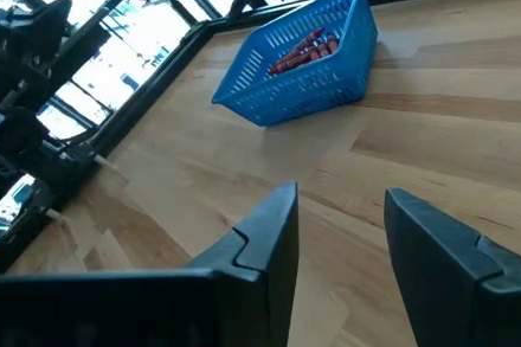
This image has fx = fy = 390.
How far ahead, along the approach direction, is the blue basket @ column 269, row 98 from the gripper fingers? Tell me briefly.
=> It's 0.243 metres.
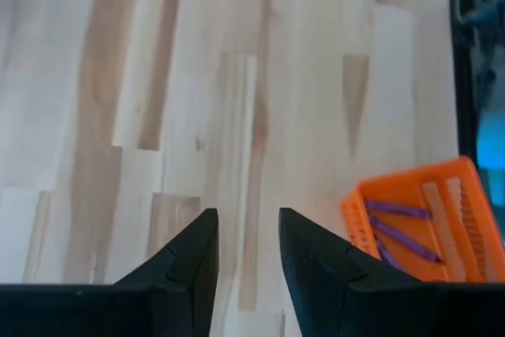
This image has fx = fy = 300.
How far ahead, along the approach direction, is the orange basket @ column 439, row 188 from the gripper fingers? Tell me briefly.
=> It's 0.168 metres.
